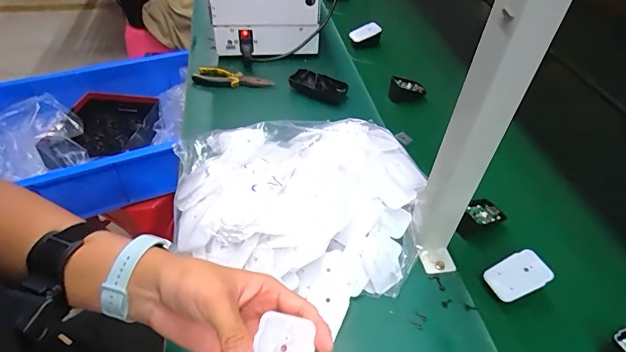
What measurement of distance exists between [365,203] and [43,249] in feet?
1.132

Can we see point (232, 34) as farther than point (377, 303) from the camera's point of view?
Yes

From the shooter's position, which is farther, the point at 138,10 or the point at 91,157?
the point at 138,10

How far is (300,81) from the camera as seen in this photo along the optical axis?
0.771 metres

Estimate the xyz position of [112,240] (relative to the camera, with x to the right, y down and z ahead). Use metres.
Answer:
(-0.182, 0.059, 0.357)

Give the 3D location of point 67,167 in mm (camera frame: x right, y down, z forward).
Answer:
(-512, -17, 820)

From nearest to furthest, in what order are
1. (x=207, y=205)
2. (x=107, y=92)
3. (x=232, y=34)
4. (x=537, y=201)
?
1. (x=207, y=205)
2. (x=537, y=201)
3. (x=232, y=34)
4. (x=107, y=92)

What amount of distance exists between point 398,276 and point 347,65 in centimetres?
51.9

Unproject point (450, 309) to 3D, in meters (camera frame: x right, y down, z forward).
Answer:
(0.158, 0.154, 0.453)

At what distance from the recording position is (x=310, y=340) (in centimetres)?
29.4

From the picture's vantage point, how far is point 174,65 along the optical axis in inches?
42.89

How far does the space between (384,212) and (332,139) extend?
138mm

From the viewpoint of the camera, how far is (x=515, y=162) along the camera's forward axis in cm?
64.9

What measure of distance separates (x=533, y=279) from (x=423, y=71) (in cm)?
102.7

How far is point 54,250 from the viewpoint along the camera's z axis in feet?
1.112

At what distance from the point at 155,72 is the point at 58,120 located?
27.7 centimetres

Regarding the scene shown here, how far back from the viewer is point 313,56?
0.850 meters

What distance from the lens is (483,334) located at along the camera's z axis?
0.434m

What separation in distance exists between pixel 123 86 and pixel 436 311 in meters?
0.990

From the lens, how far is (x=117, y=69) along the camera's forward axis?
1.080m

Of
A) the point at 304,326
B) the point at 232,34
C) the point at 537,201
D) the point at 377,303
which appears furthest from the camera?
the point at 232,34

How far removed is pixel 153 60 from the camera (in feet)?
3.570
